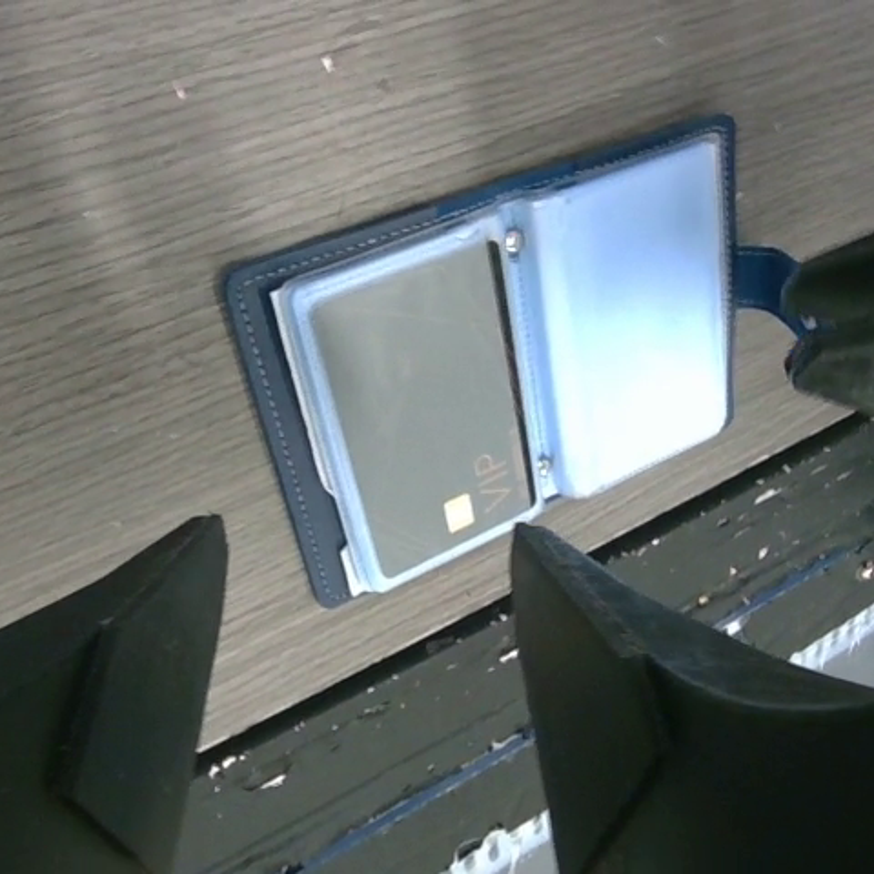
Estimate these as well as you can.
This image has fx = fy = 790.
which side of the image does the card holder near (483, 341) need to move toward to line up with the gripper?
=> left
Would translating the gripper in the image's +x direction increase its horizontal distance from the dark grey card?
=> no
